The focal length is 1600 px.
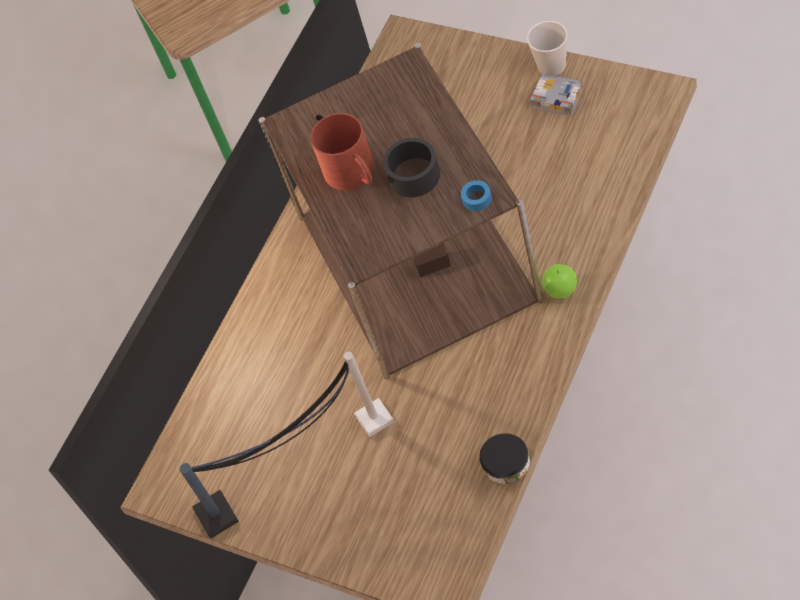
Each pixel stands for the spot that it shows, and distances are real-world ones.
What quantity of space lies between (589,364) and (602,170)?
33.83 inches

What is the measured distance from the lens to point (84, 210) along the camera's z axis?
438.9cm

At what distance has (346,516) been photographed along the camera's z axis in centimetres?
279.3

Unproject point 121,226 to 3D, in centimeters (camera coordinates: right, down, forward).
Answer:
(-75.4, -19.9, 433.5)

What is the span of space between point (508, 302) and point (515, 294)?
21mm

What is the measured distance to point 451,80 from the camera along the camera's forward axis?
3.277 m

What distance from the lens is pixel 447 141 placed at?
279.5 cm

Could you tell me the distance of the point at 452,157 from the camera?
2.774 m

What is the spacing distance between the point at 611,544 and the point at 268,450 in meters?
1.109

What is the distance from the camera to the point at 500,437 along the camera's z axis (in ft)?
9.122

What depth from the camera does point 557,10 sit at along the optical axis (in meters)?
4.460

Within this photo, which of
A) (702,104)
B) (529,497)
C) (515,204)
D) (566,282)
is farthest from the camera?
(702,104)

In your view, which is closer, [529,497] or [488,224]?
[488,224]

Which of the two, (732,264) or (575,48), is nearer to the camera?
(732,264)

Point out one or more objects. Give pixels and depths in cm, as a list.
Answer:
- block (432, 260): 299.1 cm

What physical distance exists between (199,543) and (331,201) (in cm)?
99.7

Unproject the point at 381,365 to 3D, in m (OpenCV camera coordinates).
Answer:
(-0.033, 0.118, 2.883)

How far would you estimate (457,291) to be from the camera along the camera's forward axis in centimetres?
299.1
